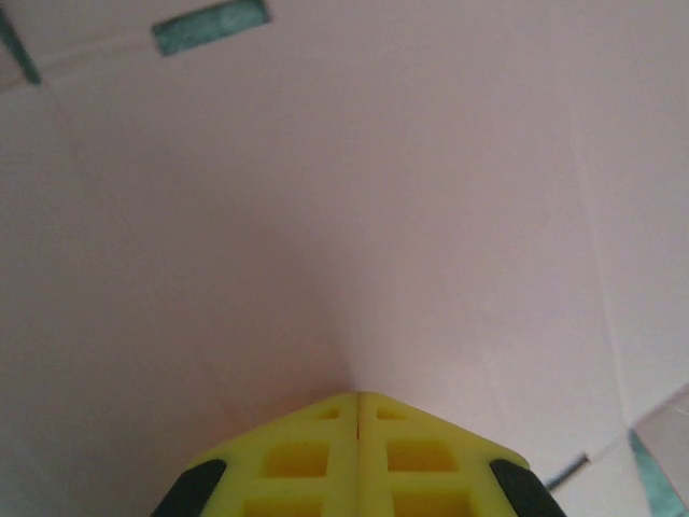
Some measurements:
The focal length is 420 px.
**Question:** How much distance separates the camera from the spot at pixel x=144, y=161? [millimeters]
**Answer:** 73 mm

**Question:** depth of the pink card @ x=355, y=194
[millimeters]
**Answer:** 89 mm

**Question:** How much distance separates the camera from the spot at pixel x=120, y=491? [millimeters]
**Answer:** 83 mm

**Question:** From where this photo was taken, how far away is the spot at pixel x=210, y=79? [millimeters]
**Answer:** 74 mm

**Question:** So how far away from us is the spot at pixel x=70, y=191 in this picture? [millimeters]
**Answer:** 70 mm

**Question:** camera to the spot at pixel x=223, y=278 distance pls
[millimeters]
**Answer:** 82 mm

**Question:** If I'm looking through this camera, how far away is the spot at pixel x=163, y=378? [millimeters]
**Answer:** 82 mm

**Question:** I'd like the distance from the camera to the spot at pixel x=110, y=81. [millimeters]
**Answer:** 69 mm

